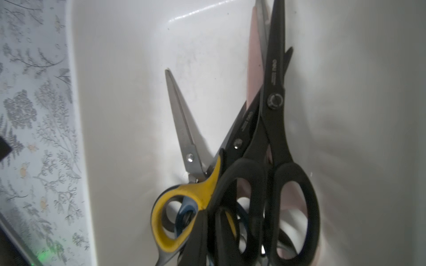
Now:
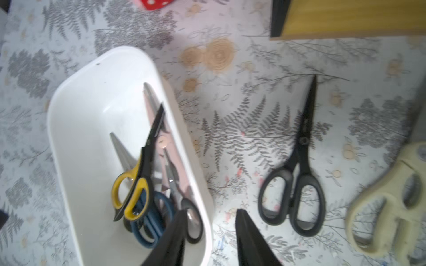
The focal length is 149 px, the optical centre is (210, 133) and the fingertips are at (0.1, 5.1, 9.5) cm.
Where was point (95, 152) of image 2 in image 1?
[135, 93]
